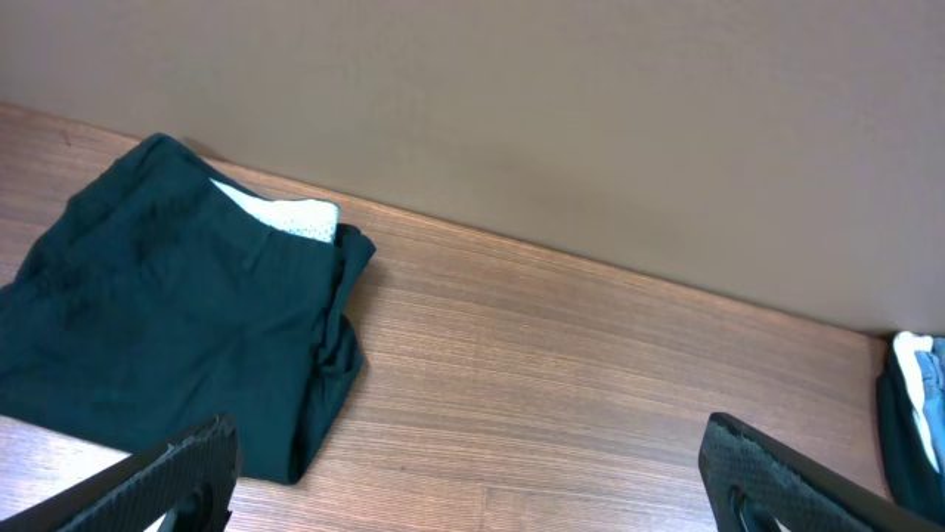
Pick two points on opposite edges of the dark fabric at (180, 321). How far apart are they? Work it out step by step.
Real size ≈ 29.2 cm
Opposite edges: (32, 249), (344, 401)
Apparent size = √((344 - 32)² + (401 - 249)²) = 347 px
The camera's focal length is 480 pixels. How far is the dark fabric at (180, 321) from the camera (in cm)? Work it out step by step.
Depth = focal length × real size / apparent size = 480 × 29.2 / 347 = 40.4 cm
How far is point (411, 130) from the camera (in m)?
0.448
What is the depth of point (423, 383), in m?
0.472
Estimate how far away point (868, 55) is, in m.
0.324
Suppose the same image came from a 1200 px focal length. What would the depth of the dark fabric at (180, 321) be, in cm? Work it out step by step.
Depth = focal length × real size / apparent size = 1200 × 29.2 / 347 = 101.0 cm
